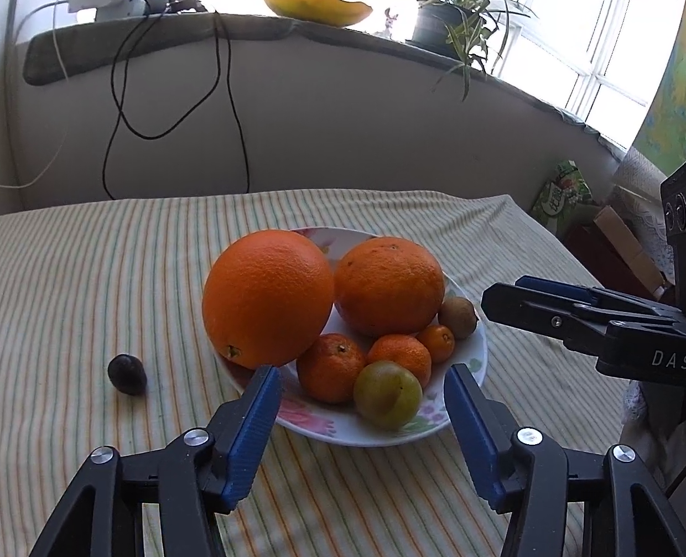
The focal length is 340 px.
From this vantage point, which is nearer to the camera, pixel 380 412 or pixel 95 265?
pixel 380 412

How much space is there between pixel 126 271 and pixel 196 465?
0.718 ft

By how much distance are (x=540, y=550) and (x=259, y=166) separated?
1.882 feet

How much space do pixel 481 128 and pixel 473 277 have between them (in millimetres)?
451

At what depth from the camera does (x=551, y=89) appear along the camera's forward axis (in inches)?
55.32

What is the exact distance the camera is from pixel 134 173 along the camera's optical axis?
0.44 meters

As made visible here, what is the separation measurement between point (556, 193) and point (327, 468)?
0.89 meters

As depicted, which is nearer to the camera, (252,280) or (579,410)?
(252,280)

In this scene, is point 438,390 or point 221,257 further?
point 438,390

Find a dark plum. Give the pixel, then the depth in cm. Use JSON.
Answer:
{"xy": [128, 373], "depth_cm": 15.5}

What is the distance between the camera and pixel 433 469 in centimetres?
16.5

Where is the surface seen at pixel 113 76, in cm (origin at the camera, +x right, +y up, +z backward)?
(-31.8, 27.4, -32.3)

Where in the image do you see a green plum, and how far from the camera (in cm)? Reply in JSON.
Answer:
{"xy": [386, 395], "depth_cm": 14.8}

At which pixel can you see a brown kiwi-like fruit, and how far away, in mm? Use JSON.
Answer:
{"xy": [457, 317], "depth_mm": 206}

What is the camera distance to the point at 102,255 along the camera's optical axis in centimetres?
23.4

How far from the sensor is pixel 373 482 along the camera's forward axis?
0.15 metres

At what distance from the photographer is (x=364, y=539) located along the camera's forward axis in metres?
0.13

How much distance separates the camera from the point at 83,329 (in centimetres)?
18.3

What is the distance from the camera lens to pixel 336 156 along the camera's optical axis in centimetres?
56.6

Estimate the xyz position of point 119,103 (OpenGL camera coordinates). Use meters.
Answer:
(-0.317, 0.244, -0.353)

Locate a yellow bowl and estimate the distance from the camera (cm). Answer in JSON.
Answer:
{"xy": [316, 3], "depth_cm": 37.2}

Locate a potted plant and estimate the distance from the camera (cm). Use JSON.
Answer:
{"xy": [453, 20], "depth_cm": 42.6}

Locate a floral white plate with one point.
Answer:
(471,357)
